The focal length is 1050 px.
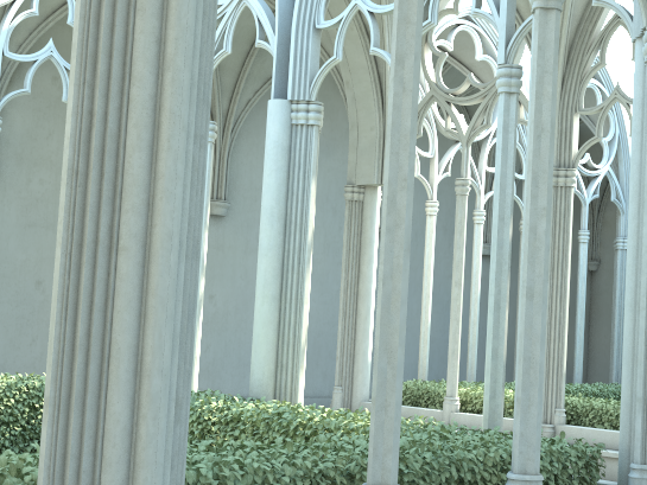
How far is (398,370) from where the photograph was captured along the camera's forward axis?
577 cm

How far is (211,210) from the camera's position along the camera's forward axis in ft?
66.6

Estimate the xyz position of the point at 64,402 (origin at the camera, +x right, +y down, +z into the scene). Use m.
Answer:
(-1.09, 0.68, 4.52)

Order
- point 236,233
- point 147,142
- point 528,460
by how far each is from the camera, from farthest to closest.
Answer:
1. point 236,233
2. point 528,460
3. point 147,142

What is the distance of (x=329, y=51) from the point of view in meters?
17.5

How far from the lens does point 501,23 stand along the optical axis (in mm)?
9217

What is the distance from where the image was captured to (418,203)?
79.4ft

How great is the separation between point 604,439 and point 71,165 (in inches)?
404

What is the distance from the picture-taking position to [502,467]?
7656mm

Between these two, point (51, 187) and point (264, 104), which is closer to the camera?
point (51, 187)

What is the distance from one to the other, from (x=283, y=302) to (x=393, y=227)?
531 cm

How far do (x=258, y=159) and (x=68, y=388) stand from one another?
55.2 feet

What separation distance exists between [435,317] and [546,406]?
1052 centimetres

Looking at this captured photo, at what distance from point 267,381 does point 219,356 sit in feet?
31.7

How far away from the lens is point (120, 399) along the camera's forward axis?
4.51 m

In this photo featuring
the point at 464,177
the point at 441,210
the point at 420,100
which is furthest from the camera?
the point at 441,210

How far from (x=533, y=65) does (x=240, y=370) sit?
14.7 meters

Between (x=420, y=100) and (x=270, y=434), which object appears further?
(x=420, y=100)

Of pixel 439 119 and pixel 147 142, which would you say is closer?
pixel 147 142

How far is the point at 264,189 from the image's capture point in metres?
11.2

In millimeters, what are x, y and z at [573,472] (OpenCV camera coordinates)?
(1822, 1678, 7525)

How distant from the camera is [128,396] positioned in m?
4.52

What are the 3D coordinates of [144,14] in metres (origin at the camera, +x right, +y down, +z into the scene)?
(-0.77, -0.99, 4.65)
